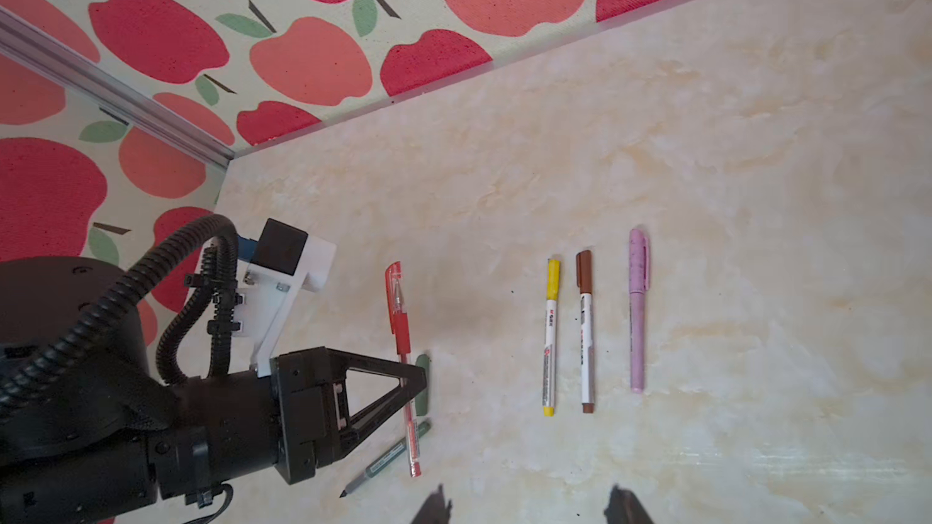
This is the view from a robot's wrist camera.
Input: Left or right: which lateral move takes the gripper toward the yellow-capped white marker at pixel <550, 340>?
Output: Right
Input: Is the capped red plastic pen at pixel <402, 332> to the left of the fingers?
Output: Yes
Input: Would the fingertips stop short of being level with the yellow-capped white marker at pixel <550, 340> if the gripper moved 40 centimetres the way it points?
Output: No
